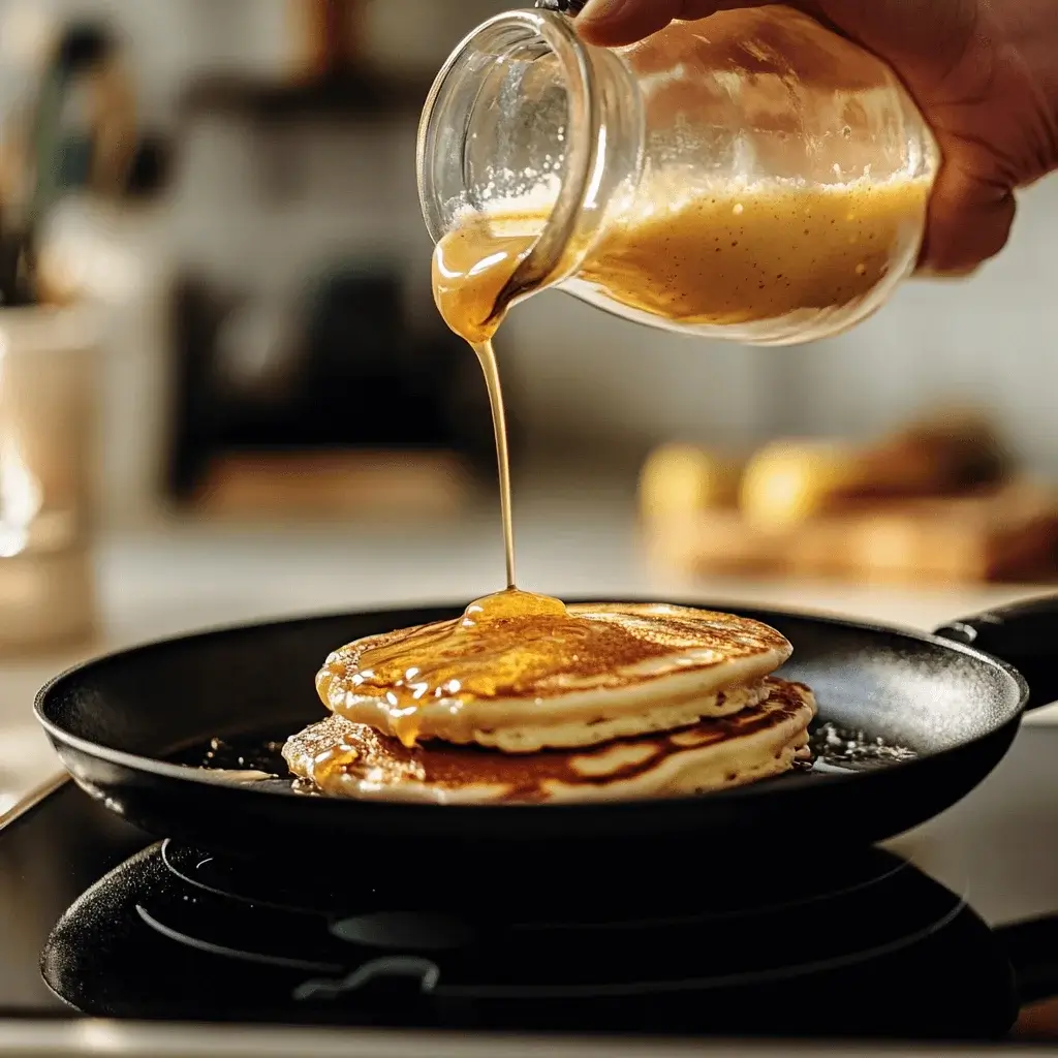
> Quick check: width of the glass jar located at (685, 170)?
83 mm
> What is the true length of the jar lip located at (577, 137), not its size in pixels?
67 mm
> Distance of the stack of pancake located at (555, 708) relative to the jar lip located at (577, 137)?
134 mm
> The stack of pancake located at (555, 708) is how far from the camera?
561 mm
